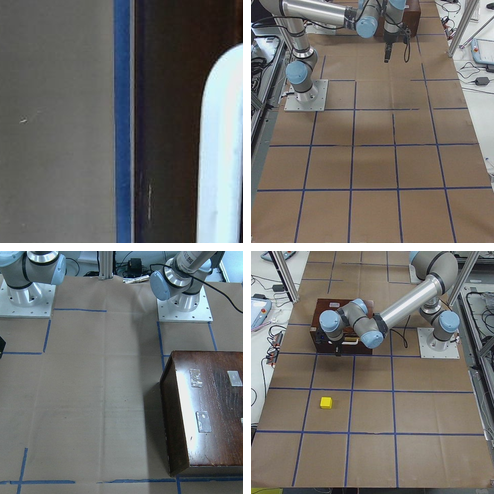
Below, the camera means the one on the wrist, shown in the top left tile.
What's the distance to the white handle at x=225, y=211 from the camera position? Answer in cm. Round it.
around 15 cm
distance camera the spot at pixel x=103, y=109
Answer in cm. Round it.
around 31 cm
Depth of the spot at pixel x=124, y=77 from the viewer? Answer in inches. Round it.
around 12 in
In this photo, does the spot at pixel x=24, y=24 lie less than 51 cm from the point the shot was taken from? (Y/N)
Y
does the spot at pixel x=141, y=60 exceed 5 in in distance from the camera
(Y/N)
Y
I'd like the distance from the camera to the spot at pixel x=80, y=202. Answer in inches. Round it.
around 12 in
